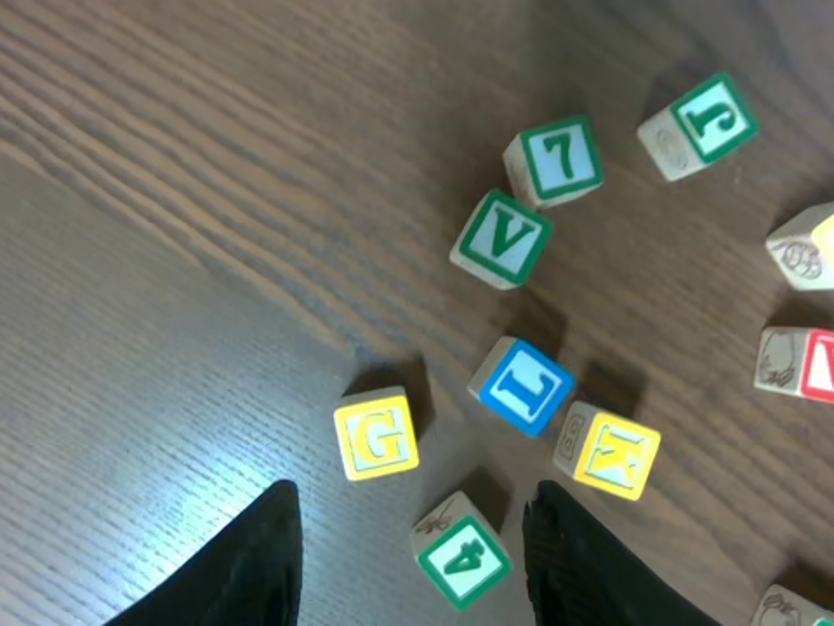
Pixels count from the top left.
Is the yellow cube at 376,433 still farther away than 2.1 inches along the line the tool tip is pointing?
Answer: yes
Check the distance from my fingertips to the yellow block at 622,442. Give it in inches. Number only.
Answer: 6.5
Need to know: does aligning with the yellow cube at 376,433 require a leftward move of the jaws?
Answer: yes
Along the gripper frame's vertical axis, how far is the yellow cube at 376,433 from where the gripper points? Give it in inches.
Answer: down: 2.8
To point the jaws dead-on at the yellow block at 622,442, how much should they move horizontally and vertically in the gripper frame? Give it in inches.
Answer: right: 3.5, then down: 3.1
